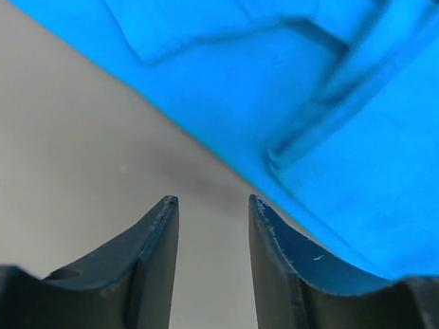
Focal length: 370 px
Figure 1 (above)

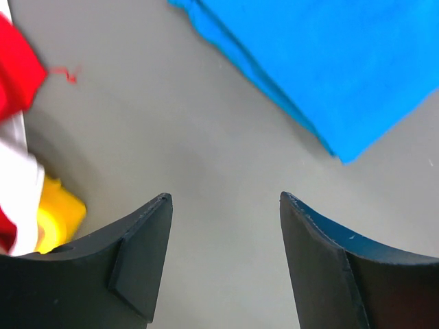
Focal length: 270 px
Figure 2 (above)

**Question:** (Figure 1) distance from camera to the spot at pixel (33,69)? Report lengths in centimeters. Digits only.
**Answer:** 18.2

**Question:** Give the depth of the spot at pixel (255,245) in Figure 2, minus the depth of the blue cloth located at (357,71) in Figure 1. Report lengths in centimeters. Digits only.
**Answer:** 11.9

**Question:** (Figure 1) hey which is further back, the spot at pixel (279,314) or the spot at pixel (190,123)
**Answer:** spot at pixel (190,123)

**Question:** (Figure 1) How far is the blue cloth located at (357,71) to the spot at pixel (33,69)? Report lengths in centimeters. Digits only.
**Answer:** 15.2

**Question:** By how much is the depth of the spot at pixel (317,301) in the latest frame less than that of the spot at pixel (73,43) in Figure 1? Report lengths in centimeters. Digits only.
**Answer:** 7.9

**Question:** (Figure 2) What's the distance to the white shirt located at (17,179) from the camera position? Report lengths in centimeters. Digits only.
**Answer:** 22.3

